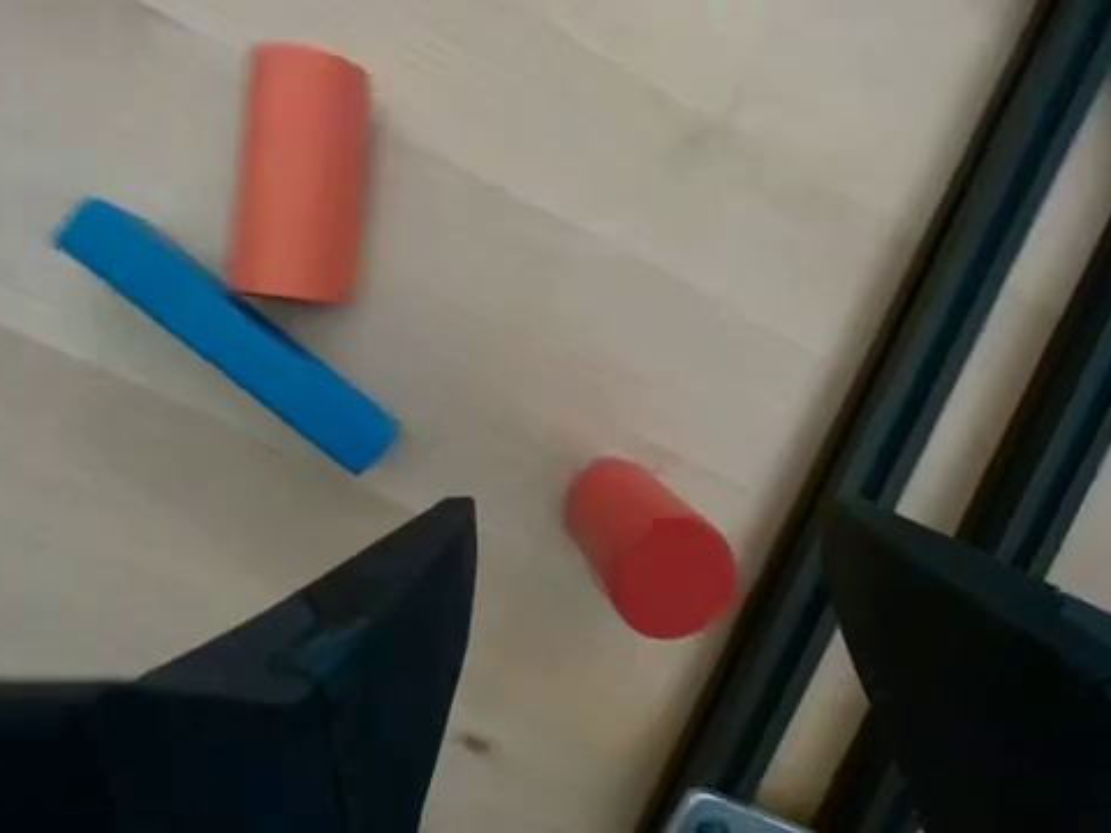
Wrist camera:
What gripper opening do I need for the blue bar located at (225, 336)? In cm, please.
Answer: Something like 1.6 centimeters.
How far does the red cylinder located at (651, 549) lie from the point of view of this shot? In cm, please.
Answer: It's 16.9 centimeters away.
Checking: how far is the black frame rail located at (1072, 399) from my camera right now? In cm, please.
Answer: The depth is 22.7 centimeters.
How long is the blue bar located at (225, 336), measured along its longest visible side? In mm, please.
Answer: About 92 millimeters.
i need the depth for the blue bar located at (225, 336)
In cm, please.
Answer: Its depth is about 18.3 centimeters.
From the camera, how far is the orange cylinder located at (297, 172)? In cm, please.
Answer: It's roughly 18.3 centimeters from the lens.
